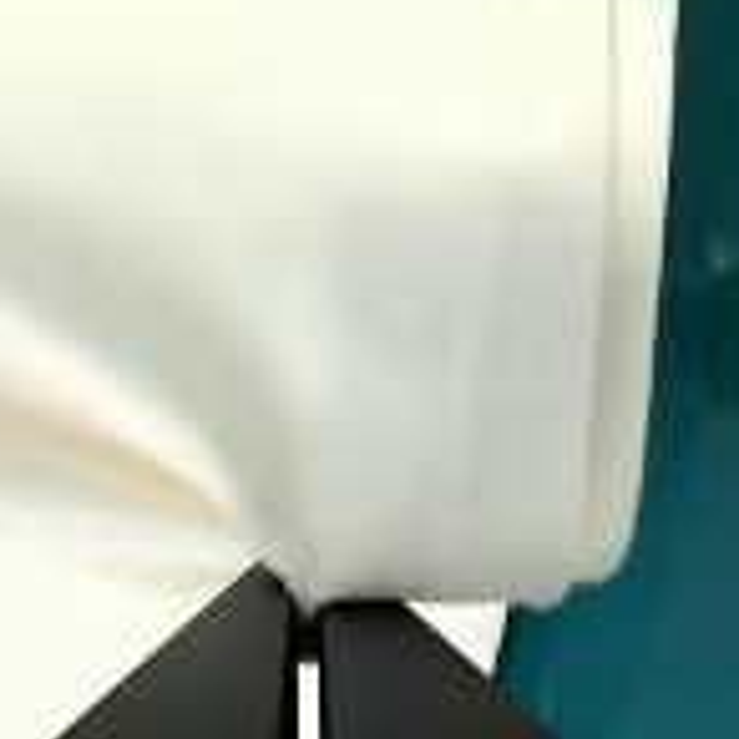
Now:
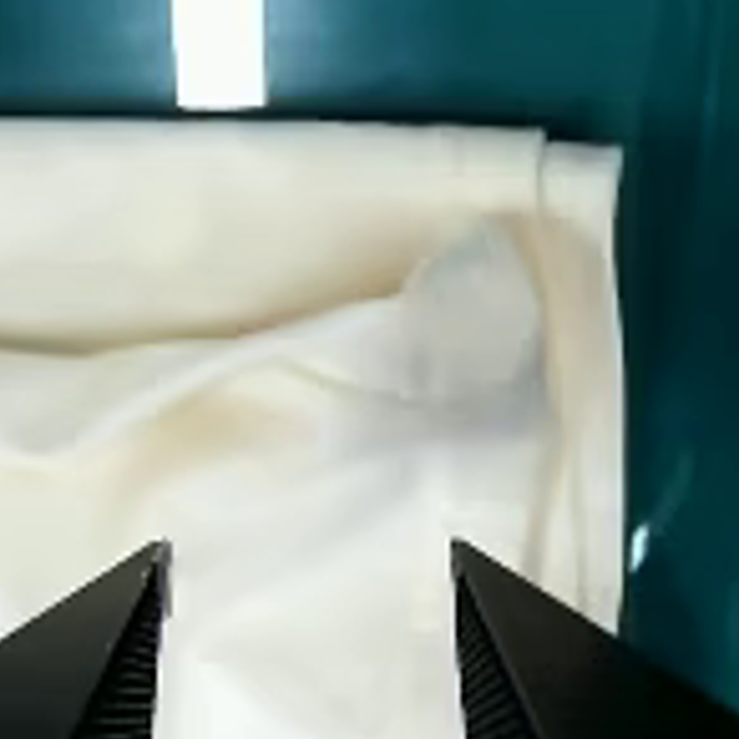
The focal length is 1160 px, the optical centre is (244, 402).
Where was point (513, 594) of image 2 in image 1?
on the gripper
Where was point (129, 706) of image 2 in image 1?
on the gripper
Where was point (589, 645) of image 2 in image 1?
on the gripper
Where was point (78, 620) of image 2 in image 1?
on the gripper
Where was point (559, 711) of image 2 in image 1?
on the gripper
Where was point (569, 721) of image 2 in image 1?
on the gripper
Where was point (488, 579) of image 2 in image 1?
on the gripper
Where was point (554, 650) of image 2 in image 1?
on the gripper
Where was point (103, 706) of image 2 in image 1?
on the gripper
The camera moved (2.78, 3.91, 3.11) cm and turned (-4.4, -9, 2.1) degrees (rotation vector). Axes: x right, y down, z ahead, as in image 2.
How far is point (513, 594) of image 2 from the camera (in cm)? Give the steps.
Match in image 1: it moves with the camera, so can't triangulate
Depth by eye ~ 15.0 cm
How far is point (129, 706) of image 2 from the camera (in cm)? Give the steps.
Match in image 1: it moves with the camera, so can't triangulate
Depth by eye ~ 14.3 cm
